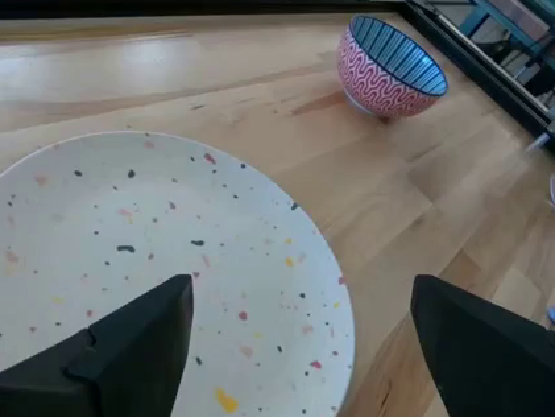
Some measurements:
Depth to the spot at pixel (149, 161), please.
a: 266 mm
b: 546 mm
a

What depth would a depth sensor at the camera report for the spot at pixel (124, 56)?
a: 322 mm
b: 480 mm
a

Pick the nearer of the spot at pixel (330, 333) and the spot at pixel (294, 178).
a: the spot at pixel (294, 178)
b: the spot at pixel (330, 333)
b

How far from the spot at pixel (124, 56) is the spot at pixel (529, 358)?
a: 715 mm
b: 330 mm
b

